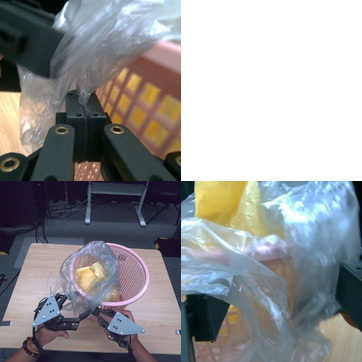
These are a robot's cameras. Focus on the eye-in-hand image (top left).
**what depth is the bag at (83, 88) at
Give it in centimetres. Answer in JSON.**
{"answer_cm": 10.5}

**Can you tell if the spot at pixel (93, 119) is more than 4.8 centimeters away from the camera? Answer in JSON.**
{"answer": true}

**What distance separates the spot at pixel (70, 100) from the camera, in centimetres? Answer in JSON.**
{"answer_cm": 10.4}

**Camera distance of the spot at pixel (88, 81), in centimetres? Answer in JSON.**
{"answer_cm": 10.2}

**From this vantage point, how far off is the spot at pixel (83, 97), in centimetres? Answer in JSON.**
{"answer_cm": 10.2}

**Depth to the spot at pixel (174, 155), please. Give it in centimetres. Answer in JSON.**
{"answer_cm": 6.8}

